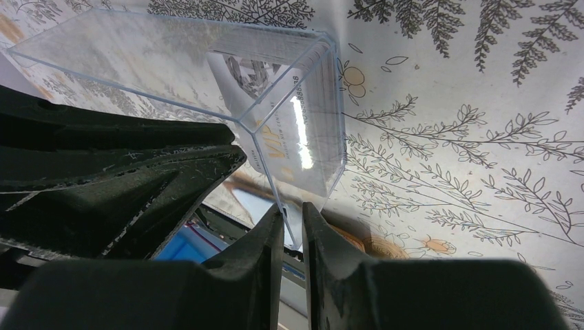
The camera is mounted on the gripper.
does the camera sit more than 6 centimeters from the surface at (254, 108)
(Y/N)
Y.
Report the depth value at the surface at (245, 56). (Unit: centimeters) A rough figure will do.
Looks like 13 centimeters.
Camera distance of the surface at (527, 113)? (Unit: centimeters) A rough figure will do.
Approximately 11 centimeters.
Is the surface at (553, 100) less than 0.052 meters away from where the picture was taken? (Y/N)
N.
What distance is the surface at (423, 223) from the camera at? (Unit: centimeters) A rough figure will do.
The camera is 19 centimeters from the surface at (423, 223).
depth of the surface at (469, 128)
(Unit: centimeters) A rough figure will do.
Depth: 12 centimeters.
